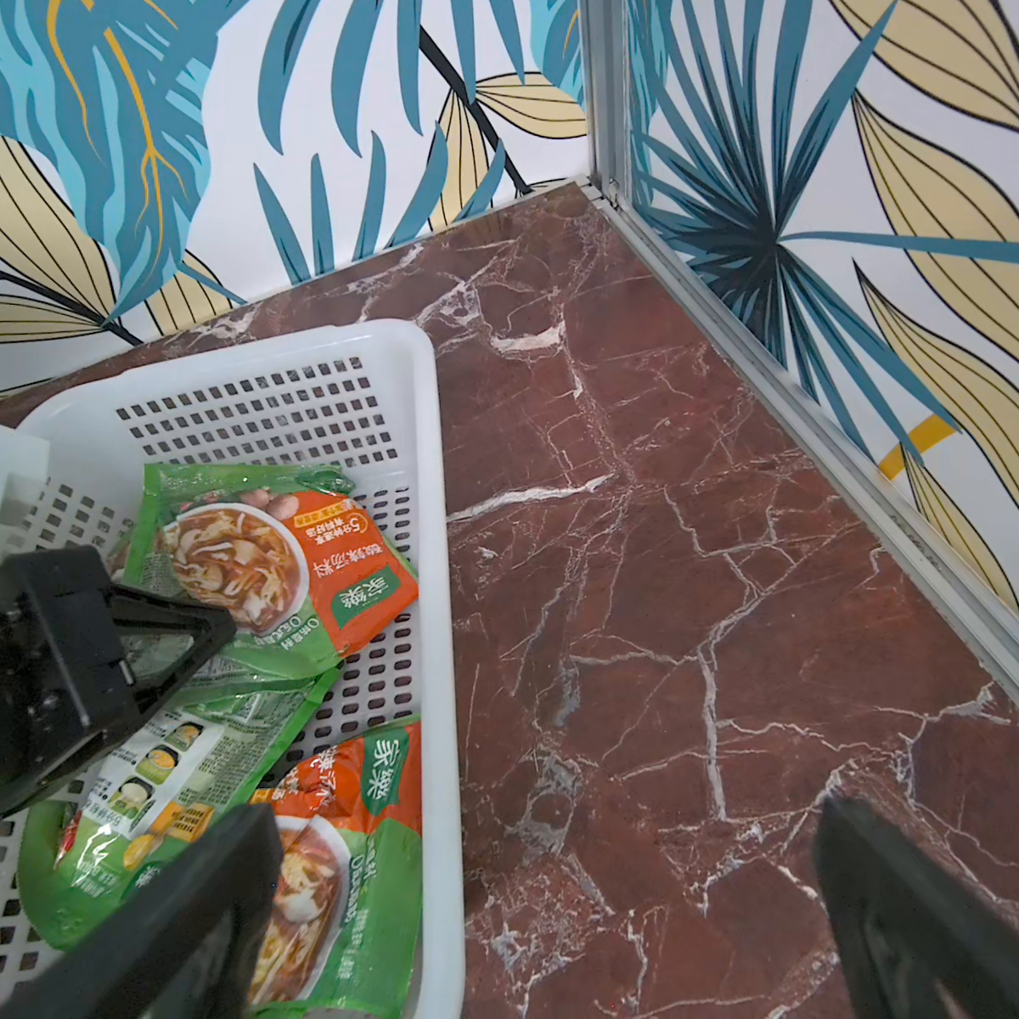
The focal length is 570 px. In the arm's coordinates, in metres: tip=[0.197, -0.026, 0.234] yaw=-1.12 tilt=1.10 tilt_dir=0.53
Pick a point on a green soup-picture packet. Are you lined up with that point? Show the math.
Green soup-picture packet: pixel (270, 558)
Where the gripper would land if lowered vertically: (617, 910)
Offset right in the image ≈ -0.204 m
Offset up in the image ≈ 0.170 m
Image right, in the arm's axes = (cos(yaw), sin(yaw)) = (cos(-1.12), sin(-1.12)) = (0.436, -0.900)
Image up, in the arm's axes = (-sin(yaw), cos(yaw)) = (0.900, 0.436)
Move = offset right * image right + offset up * image up = -0.204 * (0.436, -0.900) + 0.170 * (0.900, 0.436) = (0.064, 0.258) m
Goal = tip + move = (0.197, -0.026) + (0.064, 0.258) = (0.261, 0.232) m
Distance to move = sqrt(0.064^2 + 0.258^2) = 0.266 m
Lined up (within 0.02 m)? 0.266 >= 0.02, so no
